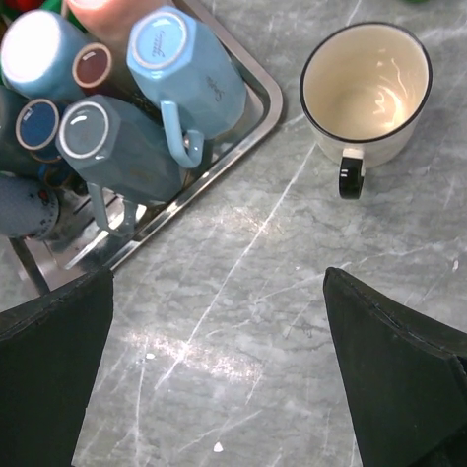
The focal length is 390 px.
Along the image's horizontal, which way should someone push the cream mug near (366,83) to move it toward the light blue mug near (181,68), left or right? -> left
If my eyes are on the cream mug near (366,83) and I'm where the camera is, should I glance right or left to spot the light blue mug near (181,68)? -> left
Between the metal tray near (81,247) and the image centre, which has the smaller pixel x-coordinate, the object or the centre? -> the object
